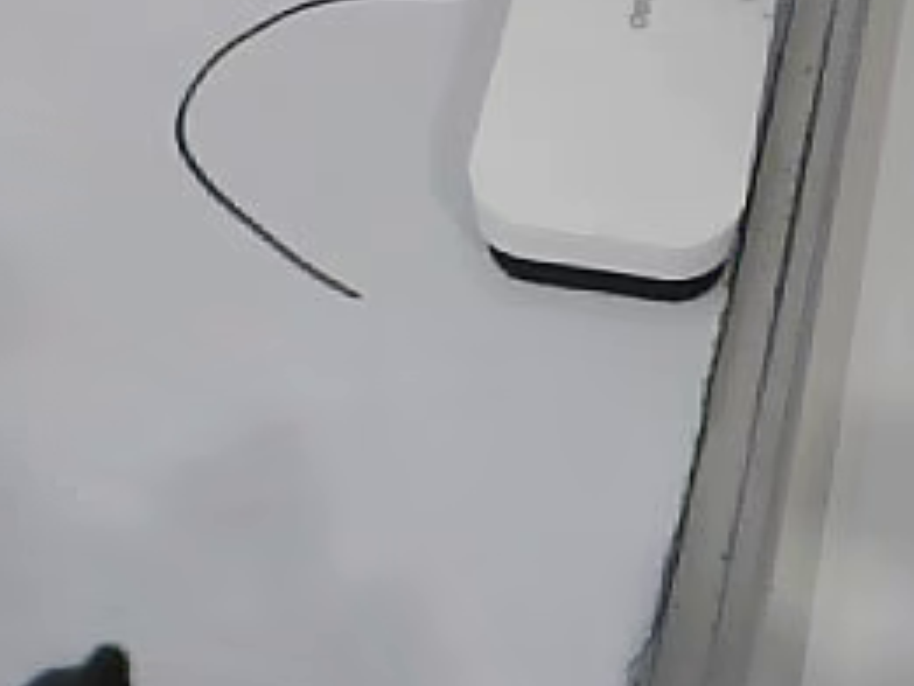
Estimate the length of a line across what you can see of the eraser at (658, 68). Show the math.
Actual size ≈ 6.2 cm
Edges: (501, 39), (766, 88)
Size in the image = √((766 - 501)² + (88 - 39)²) = 269 px
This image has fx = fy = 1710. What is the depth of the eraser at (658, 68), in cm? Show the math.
Depth = focal length · actual size / size in the image = 1710 · 6.2 / 269 = 39.4 cm
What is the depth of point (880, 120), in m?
0.436
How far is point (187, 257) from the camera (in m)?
0.394
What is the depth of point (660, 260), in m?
0.371
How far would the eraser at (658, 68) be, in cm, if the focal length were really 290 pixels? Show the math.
Depth = focal length · actual size / size in the image = 290 · 6.2 / 269 = 6.7 cm
